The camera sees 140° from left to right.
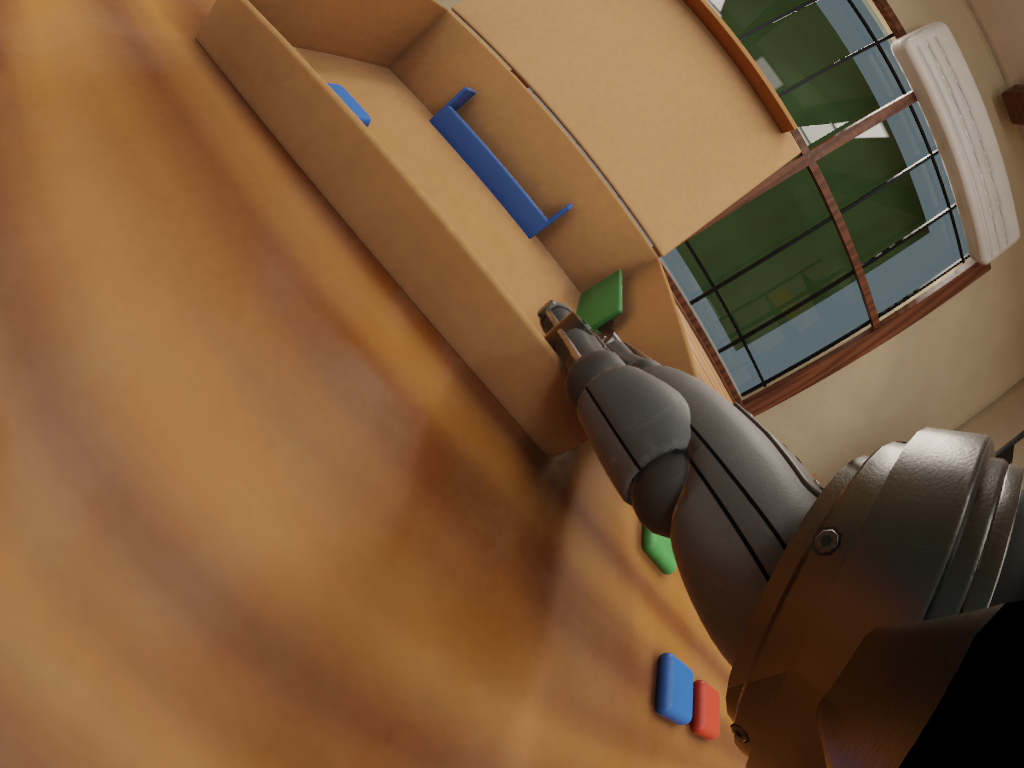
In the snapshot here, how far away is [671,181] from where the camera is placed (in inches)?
9.23

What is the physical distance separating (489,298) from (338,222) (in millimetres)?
54

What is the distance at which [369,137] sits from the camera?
0.10 m

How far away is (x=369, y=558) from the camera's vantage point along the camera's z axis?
76mm

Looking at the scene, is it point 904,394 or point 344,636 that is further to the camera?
point 904,394

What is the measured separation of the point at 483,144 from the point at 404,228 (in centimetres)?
14.5

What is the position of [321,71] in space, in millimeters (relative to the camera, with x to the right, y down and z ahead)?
(-91, -149, 148)

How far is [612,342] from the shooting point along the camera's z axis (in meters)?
0.15

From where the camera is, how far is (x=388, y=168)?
10.7cm

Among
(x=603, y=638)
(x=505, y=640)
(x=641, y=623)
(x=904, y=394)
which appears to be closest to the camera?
(x=505, y=640)

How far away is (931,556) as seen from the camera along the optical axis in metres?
0.02

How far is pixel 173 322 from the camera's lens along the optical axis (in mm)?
63

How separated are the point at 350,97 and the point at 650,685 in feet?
0.87

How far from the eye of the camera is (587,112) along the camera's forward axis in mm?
220

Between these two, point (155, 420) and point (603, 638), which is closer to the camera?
point (155, 420)

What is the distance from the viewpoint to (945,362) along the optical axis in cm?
153.0

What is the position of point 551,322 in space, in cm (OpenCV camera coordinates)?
(1.3, -2.1, 14.1)

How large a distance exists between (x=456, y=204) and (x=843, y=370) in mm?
2416

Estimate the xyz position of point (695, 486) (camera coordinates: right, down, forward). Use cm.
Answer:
(3.3, 1.8, 6.8)

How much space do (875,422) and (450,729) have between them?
2832mm

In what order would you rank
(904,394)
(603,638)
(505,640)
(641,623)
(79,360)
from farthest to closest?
(904,394) > (641,623) > (603,638) > (505,640) > (79,360)

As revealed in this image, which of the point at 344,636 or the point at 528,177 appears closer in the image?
the point at 344,636

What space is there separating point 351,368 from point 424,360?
2.7 cm
